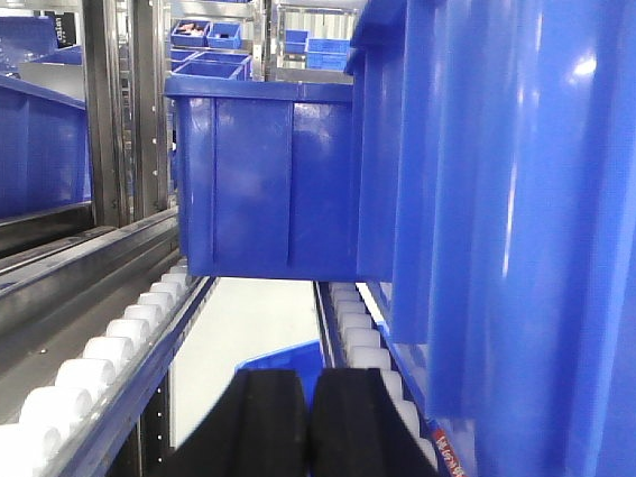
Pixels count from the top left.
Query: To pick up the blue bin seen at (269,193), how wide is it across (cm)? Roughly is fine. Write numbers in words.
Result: Sixteen centimetres.
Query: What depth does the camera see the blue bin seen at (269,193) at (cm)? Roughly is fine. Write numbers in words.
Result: Fifty-one centimetres.
